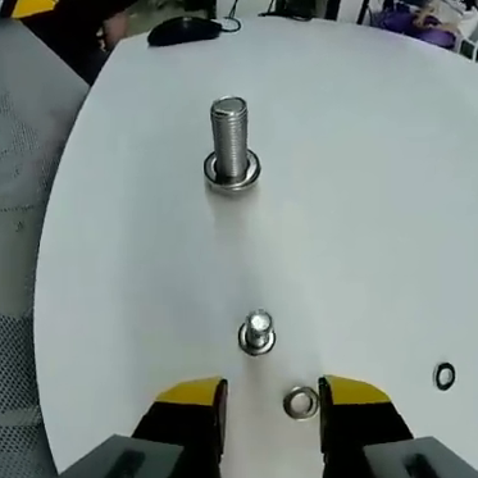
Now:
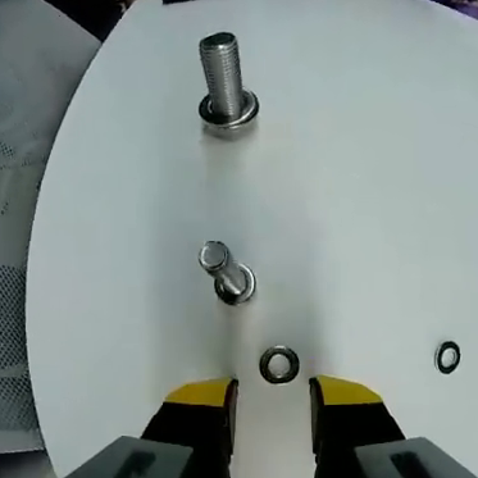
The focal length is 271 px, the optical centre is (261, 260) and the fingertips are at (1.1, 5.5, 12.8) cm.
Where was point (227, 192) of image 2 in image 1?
[235, 250]
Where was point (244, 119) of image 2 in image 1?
[248, 181]
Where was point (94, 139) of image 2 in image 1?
[94, 190]
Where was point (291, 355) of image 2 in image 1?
[310, 393]
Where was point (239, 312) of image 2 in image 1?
[260, 361]
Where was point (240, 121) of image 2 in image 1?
[244, 182]
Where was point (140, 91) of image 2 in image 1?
[137, 143]
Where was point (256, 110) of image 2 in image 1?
[258, 170]
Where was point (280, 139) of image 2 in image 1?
[279, 196]
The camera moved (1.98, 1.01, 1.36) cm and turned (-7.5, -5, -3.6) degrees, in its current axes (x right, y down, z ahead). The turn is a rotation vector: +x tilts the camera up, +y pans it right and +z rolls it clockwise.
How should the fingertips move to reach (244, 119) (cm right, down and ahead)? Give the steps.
Match in image 1: (248, 181)
Lens distortion: too large to triangulate
Depth by eye ≈ 14.4 cm
Right of the camera ≈ -1.0 cm
Down from the camera ≈ -8.3 cm
From the fingertips = (right, down, depth) − fingertips = (-1.0, -8.3, 14.4) − (1.1, 5.5, 12.8) = (-2.1, -13.8, 1.6) cm
Between the fingers? no
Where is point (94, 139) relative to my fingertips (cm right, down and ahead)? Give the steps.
Match in image 1: (94, 190)
Lens distortion: too large to triangulate
Depth by eye ≈ 16.7 cm
Right of the camera ≈ -13.1 cm
Down from the camera ≈ -9.6 cm
From the fingertips = (right, down, depth) − fingertips = (-13.1, -9.6, 16.7) − (1.1, 5.5, 12.8) = (-14.2, -15.1, 3.9) cm
Between the fingers? no
